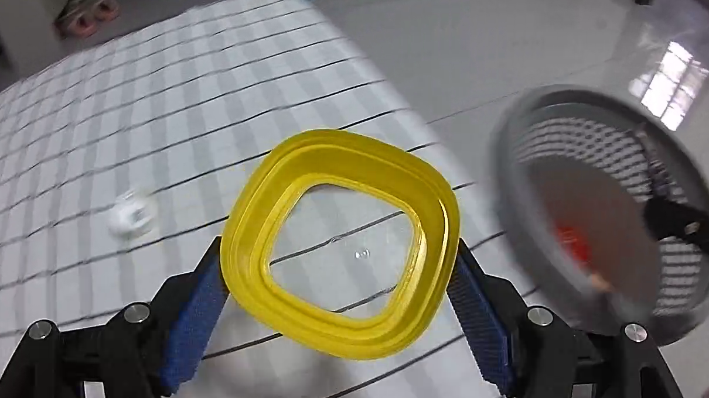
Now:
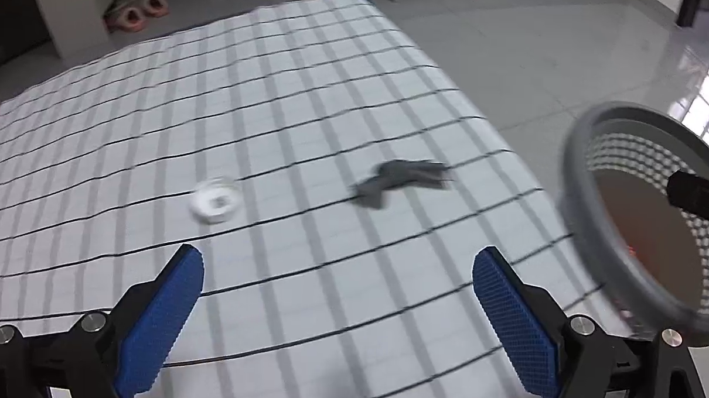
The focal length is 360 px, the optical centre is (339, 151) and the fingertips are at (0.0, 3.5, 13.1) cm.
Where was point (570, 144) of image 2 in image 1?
[502, 134]
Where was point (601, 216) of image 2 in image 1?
[533, 211]
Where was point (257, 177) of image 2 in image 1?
[174, 187]
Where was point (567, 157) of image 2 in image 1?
[499, 148]
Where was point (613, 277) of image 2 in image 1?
[546, 278]
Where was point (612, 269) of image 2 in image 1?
[543, 269]
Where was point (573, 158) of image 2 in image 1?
[505, 150]
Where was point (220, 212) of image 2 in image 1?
[137, 225]
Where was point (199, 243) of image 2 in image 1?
[119, 258]
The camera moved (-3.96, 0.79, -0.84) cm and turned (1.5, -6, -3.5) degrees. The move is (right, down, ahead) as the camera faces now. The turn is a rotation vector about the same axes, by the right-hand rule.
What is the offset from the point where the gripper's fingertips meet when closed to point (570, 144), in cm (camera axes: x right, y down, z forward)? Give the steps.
In image 1: (502, 134)
Lens distortion: too large to triangulate
Depth: about 25.6 cm
Right of the camera: about 19.3 cm
Down from the camera: about -0.6 cm
Offset = (right, down, depth) - fingertips = (19.3, -0.6, 25.6) - (0.0, 3.5, 13.1) = (19.3, -4.1, 12.5) cm
Between the fingers? no
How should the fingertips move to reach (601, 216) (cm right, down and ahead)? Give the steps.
In image 1: (533, 211)
Lens distortion: too large to triangulate
Depth: about 19.8 cm
Right of the camera: about 18.2 cm
Down from the camera: about 4.5 cm
Offset = (right, down, depth) - fingertips = (18.2, 4.5, 19.8) - (0.0, 3.5, 13.1) = (18.2, 1.0, 6.7) cm
Between the fingers? no
